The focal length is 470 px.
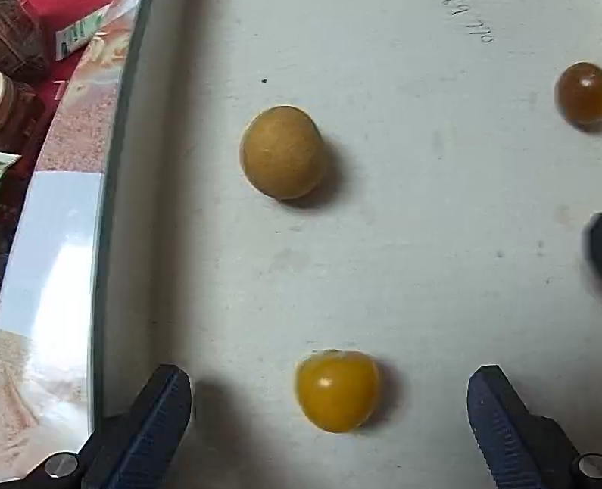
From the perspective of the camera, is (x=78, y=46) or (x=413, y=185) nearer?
(x=413, y=185)

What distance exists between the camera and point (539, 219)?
0.137 metres

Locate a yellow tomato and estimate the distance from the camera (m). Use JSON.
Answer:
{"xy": [336, 390], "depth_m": 0.108}

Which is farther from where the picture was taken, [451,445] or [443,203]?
[443,203]

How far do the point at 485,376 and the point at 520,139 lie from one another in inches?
3.39

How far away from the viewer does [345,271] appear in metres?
0.136

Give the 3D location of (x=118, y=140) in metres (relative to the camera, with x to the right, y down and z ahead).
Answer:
(-0.050, -0.029, 0.120)

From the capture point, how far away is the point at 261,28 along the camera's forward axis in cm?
16.4

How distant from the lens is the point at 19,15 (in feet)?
1.196

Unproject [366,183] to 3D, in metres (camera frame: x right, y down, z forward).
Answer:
(0.020, -0.019, 0.143)

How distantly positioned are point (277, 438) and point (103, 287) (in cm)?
6.3

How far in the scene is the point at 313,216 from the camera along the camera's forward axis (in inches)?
5.55

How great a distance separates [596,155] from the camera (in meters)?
0.143

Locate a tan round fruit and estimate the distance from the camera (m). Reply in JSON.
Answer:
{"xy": [283, 153], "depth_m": 0.125}

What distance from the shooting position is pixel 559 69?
0.507ft

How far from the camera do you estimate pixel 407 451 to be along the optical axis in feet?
0.393

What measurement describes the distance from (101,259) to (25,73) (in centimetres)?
40.0

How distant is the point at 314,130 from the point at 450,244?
5.3cm

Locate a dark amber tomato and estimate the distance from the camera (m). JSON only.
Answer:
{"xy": [583, 93], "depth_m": 0.132}

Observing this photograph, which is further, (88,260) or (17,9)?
(17,9)
